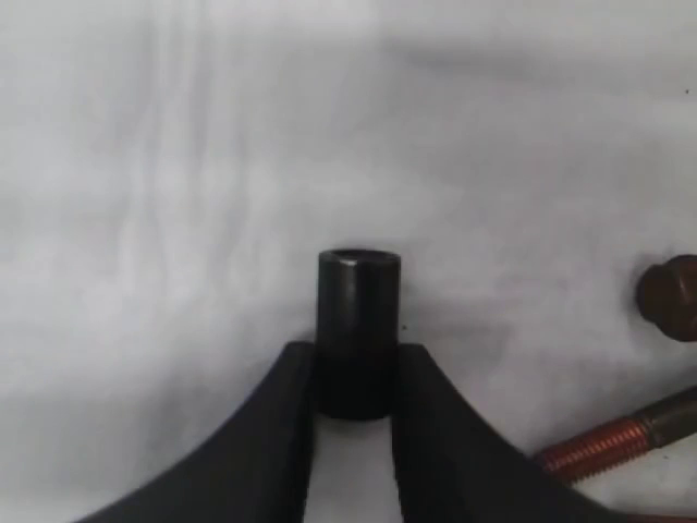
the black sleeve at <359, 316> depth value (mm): 112
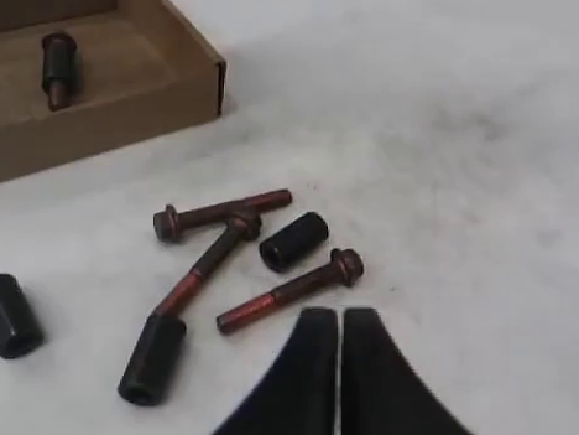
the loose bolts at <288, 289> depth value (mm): 284
